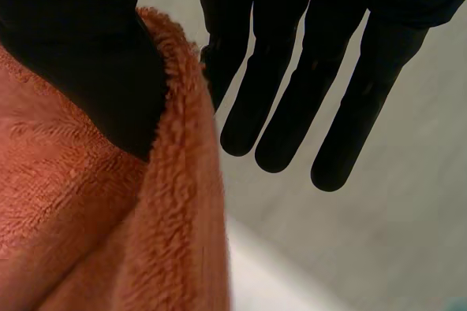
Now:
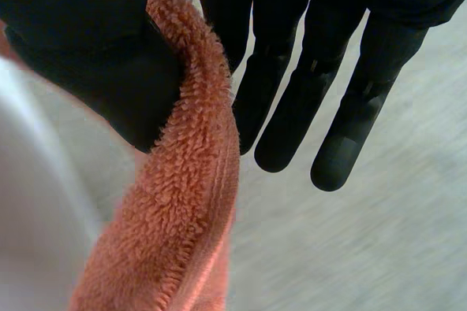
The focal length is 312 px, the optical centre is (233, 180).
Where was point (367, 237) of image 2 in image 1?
[426, 112]
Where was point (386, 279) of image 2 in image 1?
[458, 147]
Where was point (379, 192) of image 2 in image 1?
[424, 62]
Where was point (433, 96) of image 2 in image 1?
out of view
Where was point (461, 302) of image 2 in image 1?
out of view
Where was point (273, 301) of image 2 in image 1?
[351, 207]
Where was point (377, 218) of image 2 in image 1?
[431, 90]
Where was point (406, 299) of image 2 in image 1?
out of view
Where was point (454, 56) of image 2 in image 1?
out of view
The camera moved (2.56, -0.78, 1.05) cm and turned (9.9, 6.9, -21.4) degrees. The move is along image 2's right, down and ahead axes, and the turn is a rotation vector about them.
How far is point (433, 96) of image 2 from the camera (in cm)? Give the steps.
Same point in image 1: out of view, so can't triangulate
Estimated depth ≈ 53.6 cm
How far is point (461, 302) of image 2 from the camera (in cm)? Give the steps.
Same point in image 1: out of view, so can't triangulate
Estimated depth ≈ 47.3 cm
